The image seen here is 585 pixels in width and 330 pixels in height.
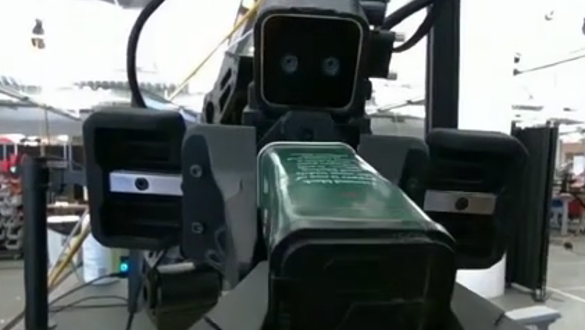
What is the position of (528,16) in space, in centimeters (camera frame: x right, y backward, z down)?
(237.1, -460.2, -148.4)

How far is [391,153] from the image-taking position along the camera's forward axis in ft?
0.59

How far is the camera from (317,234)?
0.238 ft

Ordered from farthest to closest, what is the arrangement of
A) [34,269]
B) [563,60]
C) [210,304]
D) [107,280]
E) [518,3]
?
1. [563,60]
2. [518,3]
3. [107,280]
4. [34,269]
5. [210,304]

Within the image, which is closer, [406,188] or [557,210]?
[406,188]

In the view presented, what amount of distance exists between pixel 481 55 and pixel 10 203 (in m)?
5.30

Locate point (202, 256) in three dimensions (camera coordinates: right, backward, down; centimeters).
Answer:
(-3.7, -18.4, 3.8)

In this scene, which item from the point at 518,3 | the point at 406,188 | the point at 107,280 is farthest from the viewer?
the point at 518,3

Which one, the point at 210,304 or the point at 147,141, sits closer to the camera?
the point at 147,141

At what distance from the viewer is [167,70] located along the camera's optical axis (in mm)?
4618

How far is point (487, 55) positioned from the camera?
169.75 inches

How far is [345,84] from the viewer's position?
0.669 feet

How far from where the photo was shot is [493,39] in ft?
14.14

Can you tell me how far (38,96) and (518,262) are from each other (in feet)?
17.19

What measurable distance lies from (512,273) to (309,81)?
462.7 centimetres

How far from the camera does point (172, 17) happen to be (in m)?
4.42

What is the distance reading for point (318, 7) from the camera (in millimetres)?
191

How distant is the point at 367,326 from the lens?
7.5 cm

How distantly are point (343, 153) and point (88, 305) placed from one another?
4.055 ft

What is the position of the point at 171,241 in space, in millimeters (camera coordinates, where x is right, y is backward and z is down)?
(-54, -201, 35)

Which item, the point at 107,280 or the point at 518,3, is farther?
the point at 518,3

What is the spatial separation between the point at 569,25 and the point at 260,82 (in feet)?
17.68

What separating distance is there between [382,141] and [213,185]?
6.9 cm
